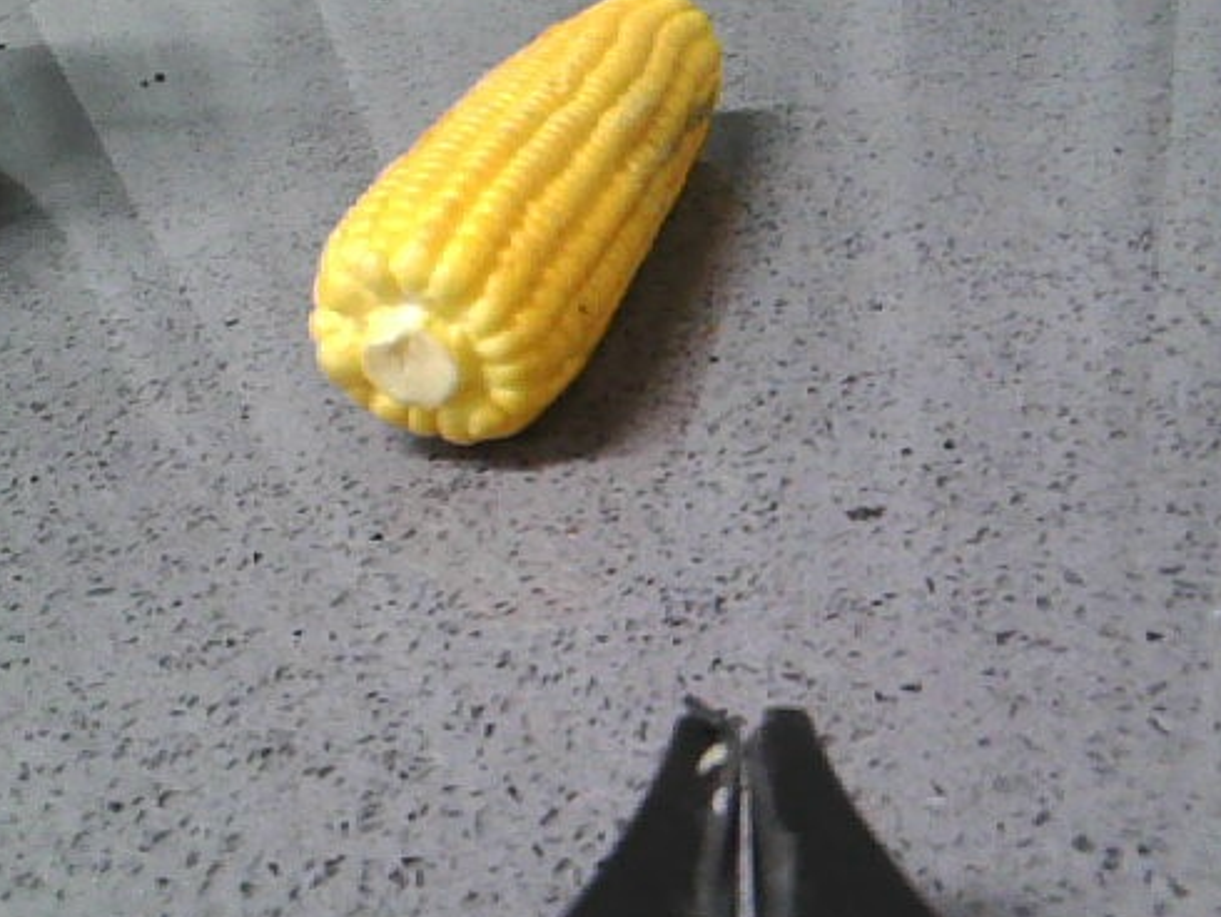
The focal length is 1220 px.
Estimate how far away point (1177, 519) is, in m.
0.19
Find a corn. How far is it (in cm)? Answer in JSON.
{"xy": [474, 277], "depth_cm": 20.3}
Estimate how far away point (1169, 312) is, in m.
0.24
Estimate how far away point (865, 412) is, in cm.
22.5
